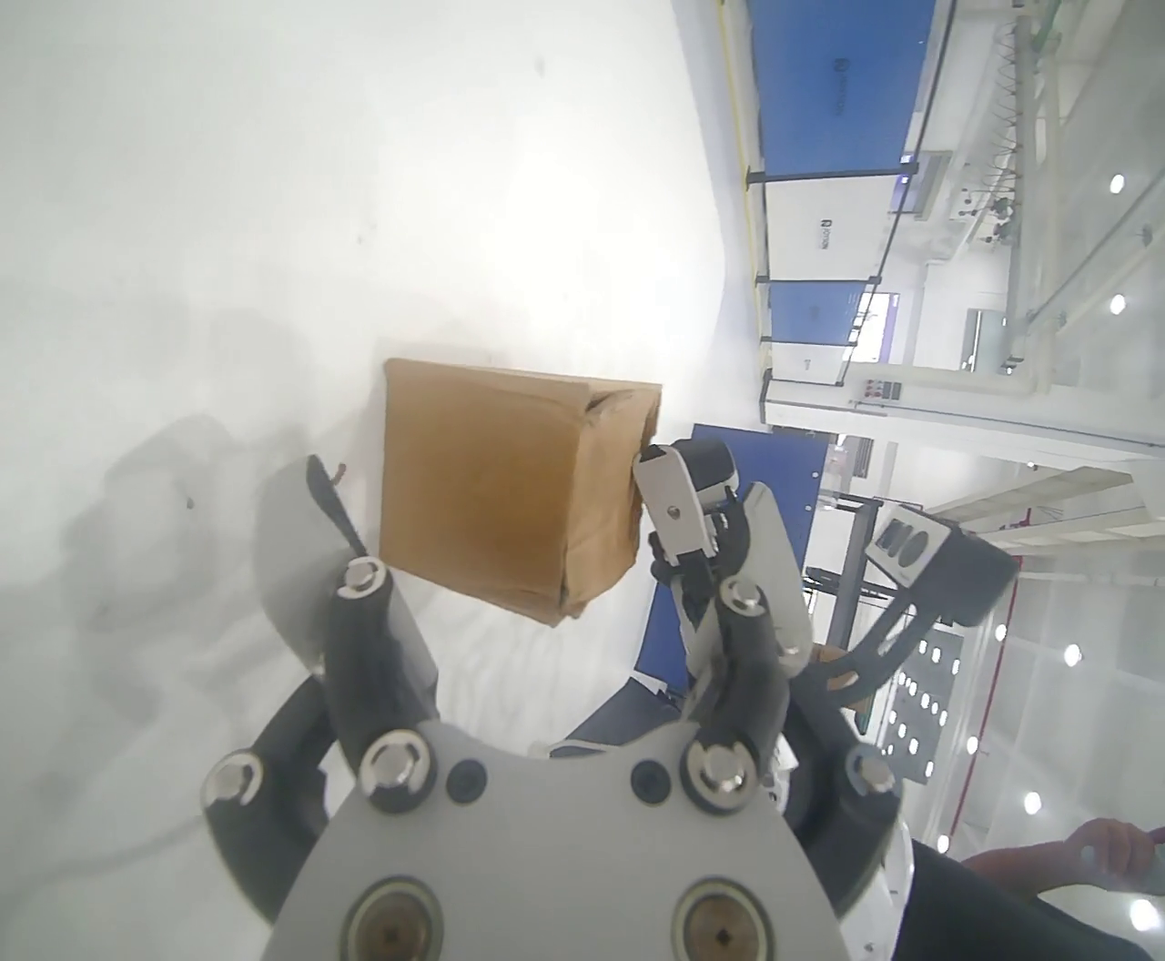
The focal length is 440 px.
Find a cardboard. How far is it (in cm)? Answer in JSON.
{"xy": [511, 501], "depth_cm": 14.1}
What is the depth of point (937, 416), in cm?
513.8
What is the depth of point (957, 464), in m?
5.919
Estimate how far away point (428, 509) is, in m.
0.156
